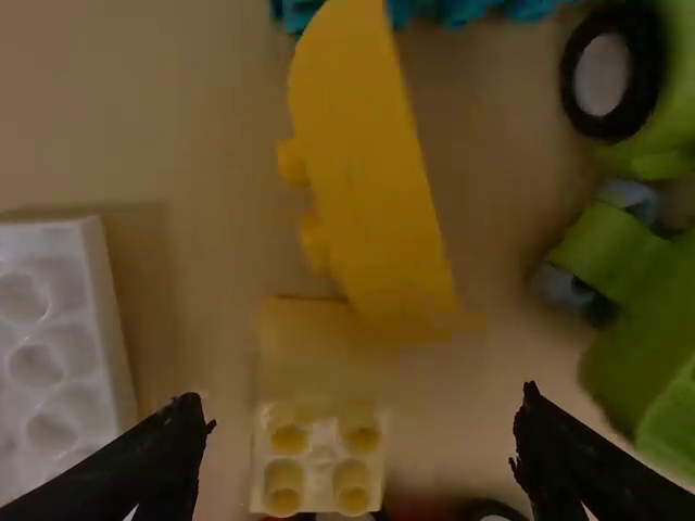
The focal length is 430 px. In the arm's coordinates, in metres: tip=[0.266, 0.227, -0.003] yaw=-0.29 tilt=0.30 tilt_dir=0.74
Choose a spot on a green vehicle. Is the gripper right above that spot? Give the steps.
Green vehicle: at (640, 304)
Going straight down, the gripper lands at: (346, 377)
Gap right in the image ≈ 0.065 m
Gap up in the image ≈ 0.025 m
Image right, in the arm's axes = (cos(yaw), sin(yaw)) = (cos(-0.29), sin(-0.29)) = (0.958, -0.286)
Image up, in the arm's axes = (-sin(yaw), cos(yaw)) = (0.286, 0.958)
Move = gap right × image right + gap up × image up = 0.065 × (0.958, -0.286) + 0.025 × (0.286, 0.958) = (0.069, 0.005) m
New position = tip + move = (0.266, 0.227) + (0.069, 0.005) = (0.335, 0.232) m
Distance to move = √(0.069² + 0.005²) = 0.069 m
Lined up (within 0.02 m)? 0.069 ≥ 0.02, so no
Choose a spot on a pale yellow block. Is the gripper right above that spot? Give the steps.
Pale yellow block: at (318, 461)
Going straight down, the gripper lands at: (346, 377)
Gap right in the image ≈ -0.009 m
Gap up in the image ≈ -0.019 m
Image right, in the arm's axes = (cos(yaw), sin(yaw)) = (cos(-0.29), sin(-0.29)) = (0.958, -0.286)
Image up, in the arm's axes = (-sin(yaw), cos(yaw)) = (0.286, 0.958)
Move = gap right × image right + gap up × image up = -0.009 × (0.958, -0.286) + (-0.019) × (0.286, 0.958) = (-0.014, -0.016) m
New position = tip + move = (0.266, 0.227) + (-0.014, -0.016) = (0.252, 0.211) m
Distance to move = √((-0.014)² + (-0.016)²) = 0.021 m
Lined up (within 0.02 m)? 0.021 ≥ 0.02, so no
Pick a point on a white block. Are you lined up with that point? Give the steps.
White block: at (54, 346)
Going straight down, the gripper lands at: (346, 377)
Gap right in the image ≈ -0.070 m
Gap up in the image ≈ 0.015 m
Image right, in the arm's axes = (cos(yaw), sin(yaw)) = (cos(-0.29), sin(-0.29)) = (0.958, -0.286)
Image up, in the arm's axes = (-sin(yaw), cos(yaw)) = (0.286, 0.958)
Move = gap right × image right + gap up × image up = -0.070 × (0.958, -0.286) + 0.015 × (0.286, 0.958) = (-0.063, 0.034) m
New position = tip + move = (0.266, 0.227) + (-0.063, 0.034) = (0.203, 0.261) m
Distance to move = √((-0.063)² + 0.034²) = 0.072 m
Lined up (within 0.02 m)? 0.072 ≥ 0.02, so no
